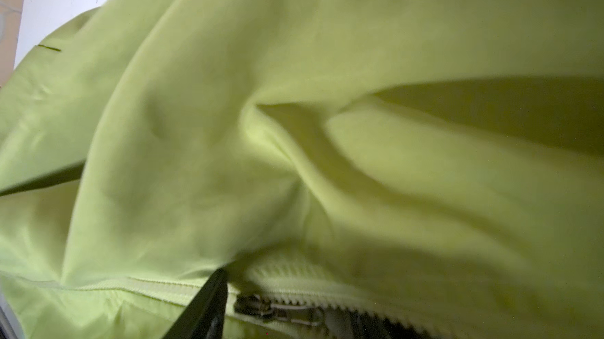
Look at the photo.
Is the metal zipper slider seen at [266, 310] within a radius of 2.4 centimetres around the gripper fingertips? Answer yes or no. Yes
